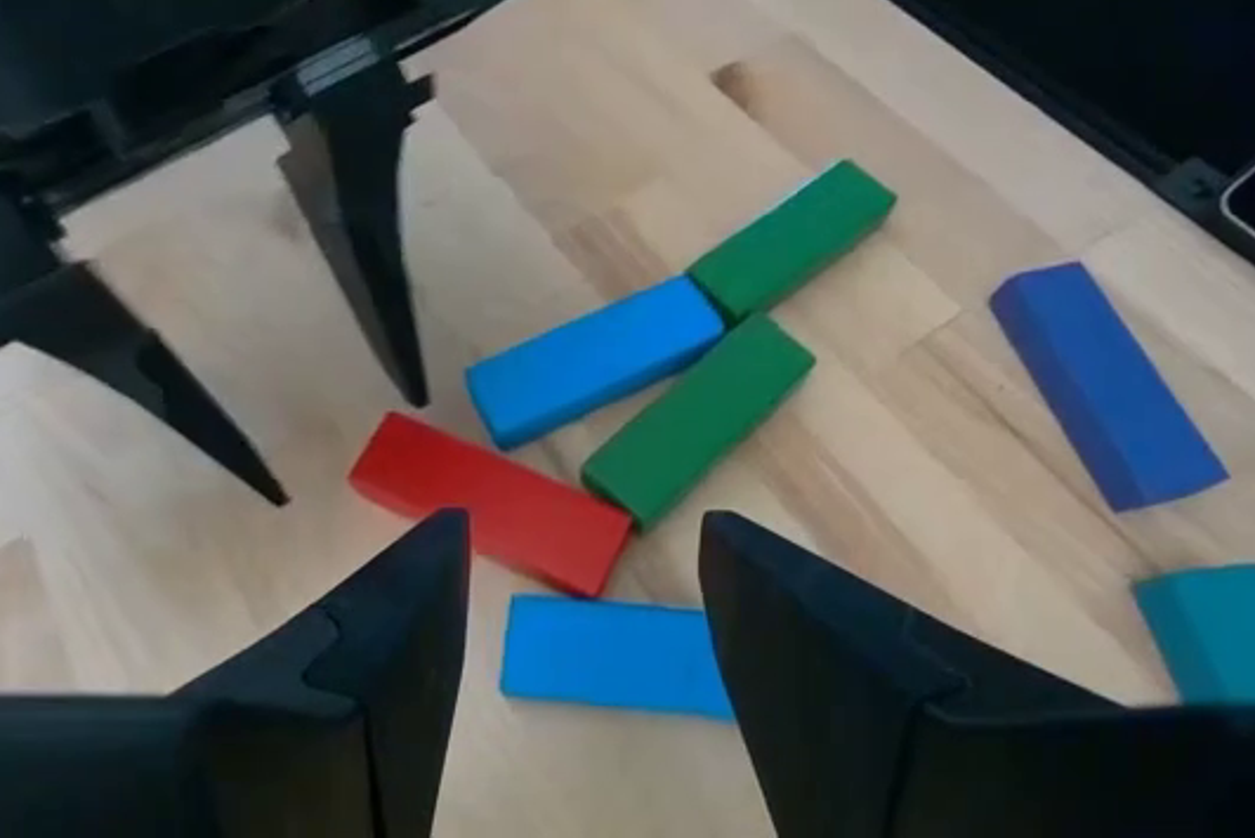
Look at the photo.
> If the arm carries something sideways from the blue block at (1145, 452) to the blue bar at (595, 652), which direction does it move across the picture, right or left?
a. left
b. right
a.
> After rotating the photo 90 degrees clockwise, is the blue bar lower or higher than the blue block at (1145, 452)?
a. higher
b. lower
a.
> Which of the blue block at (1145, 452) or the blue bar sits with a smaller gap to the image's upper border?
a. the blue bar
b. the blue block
b.
